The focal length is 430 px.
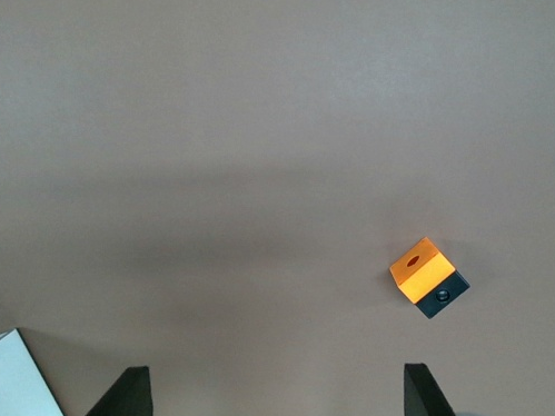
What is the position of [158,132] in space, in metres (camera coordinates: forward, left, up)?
(0.609, 0.164, 0.104)

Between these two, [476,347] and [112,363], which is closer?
[476,347]

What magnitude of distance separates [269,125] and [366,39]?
169mm

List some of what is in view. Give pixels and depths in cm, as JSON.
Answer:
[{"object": "orange block", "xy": [419, 266], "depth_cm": 54.9}]

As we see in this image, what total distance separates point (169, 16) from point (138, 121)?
0.478ft

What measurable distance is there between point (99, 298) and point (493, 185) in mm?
604

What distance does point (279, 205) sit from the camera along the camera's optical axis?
0.615 m

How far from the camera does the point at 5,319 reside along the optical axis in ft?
2.284

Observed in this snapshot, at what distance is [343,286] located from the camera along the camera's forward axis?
633 mm

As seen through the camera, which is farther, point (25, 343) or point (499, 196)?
point (25, 343)

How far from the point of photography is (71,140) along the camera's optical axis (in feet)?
2.044

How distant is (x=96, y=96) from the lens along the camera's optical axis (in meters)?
0.606

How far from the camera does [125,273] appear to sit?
0.660m

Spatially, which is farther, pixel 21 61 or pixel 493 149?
pixel 21 61

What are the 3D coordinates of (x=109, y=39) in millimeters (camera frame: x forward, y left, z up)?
(588, 222, 224)

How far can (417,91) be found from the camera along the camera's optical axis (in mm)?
561

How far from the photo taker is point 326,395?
2.225 feet

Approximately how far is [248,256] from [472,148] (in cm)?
34.9
